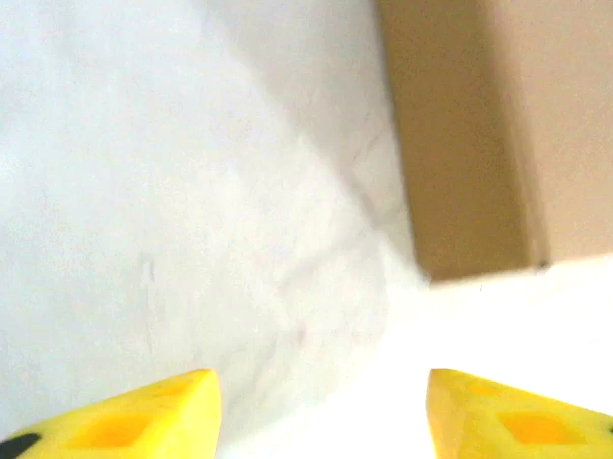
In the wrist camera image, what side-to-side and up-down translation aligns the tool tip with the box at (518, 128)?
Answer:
right: 5.9 cm, then up: 5.1 cm
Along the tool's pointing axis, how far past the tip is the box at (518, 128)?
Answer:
5.3 cm
